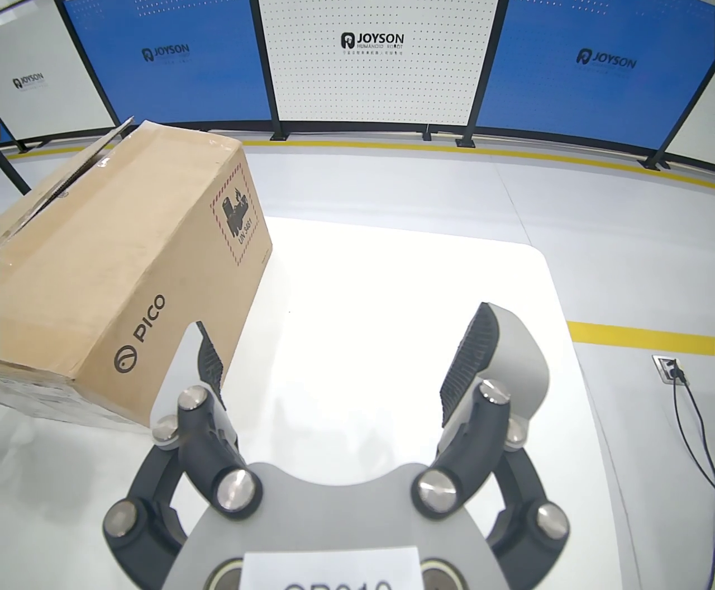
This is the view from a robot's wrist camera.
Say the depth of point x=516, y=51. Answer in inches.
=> 63.5 inches.
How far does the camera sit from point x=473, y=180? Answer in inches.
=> 68.6 inches.
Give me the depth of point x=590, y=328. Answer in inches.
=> 43.7 inches.
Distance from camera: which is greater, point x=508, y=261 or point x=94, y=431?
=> Point x=508, y=261.
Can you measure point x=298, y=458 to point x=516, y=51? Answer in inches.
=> 99.2 inches.
